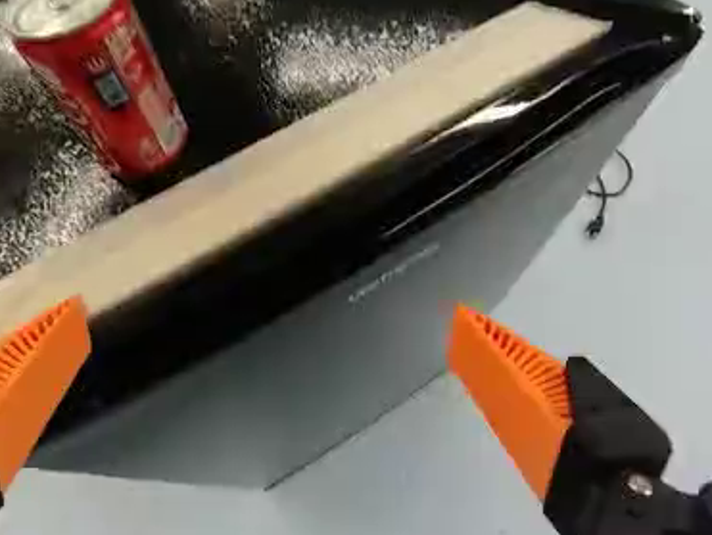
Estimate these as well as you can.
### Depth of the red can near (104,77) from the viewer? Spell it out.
Two hundred thirty-two millimetres

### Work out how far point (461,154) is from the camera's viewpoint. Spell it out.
Two hundred seventy-nine millimetres

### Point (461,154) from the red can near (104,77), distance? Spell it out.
Two hundred thirteen millimetres

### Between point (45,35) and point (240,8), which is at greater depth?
Point (240,8)

